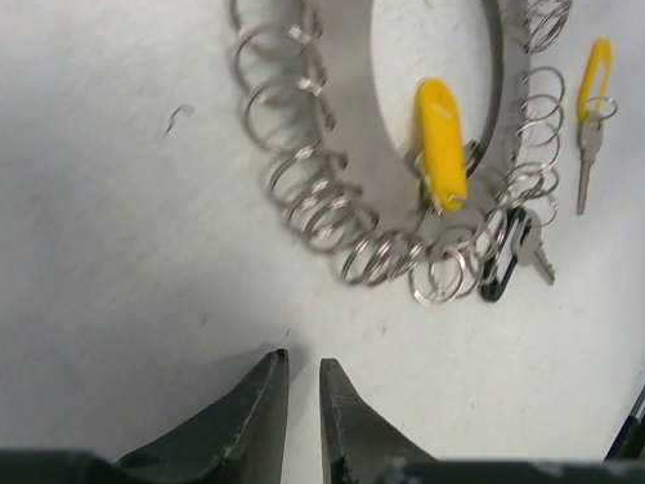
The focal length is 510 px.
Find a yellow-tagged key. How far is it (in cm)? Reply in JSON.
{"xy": [443, 151], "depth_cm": 17.7}
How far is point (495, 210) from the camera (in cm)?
21.6
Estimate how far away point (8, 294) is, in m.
0.106
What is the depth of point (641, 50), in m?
0.303
